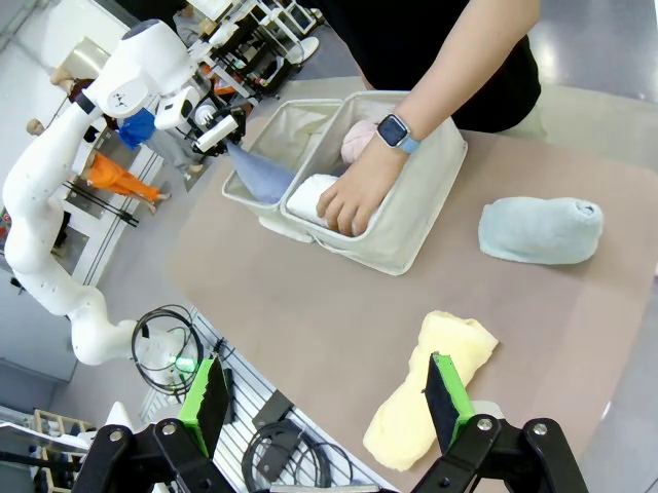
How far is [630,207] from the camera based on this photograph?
42.1cm

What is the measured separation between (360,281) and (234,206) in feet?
1.652

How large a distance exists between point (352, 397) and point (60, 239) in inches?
166.61

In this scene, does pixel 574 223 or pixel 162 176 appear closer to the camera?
pixel 574 223

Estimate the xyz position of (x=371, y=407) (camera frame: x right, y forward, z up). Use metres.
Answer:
(0.065, 0.547, -0.238)

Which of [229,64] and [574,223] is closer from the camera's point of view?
[574,223]

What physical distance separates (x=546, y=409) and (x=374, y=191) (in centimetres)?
37.8

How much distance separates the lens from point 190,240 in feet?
3.534

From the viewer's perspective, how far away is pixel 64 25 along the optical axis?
2.641 metres

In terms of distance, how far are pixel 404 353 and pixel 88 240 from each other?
4.448 m

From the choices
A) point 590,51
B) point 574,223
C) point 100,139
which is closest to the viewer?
point 574,223

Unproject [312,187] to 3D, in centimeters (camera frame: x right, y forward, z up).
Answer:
(-3.3, 66.7, 12.1)

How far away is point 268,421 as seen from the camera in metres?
0.807

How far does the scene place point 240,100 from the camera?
3468 millimetres

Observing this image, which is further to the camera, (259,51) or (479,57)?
(259,51)

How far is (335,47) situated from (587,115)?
226.2 cm

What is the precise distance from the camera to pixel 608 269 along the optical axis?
1.369 feet

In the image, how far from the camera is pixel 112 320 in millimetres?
3304

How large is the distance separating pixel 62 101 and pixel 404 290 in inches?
162.69

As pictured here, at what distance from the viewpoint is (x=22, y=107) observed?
2.694 m

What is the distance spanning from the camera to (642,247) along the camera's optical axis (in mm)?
393

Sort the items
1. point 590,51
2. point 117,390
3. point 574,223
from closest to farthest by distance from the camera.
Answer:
point 574,223, point 590,51, point 117,390

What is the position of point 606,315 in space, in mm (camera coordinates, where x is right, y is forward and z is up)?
(367, 397, -82)
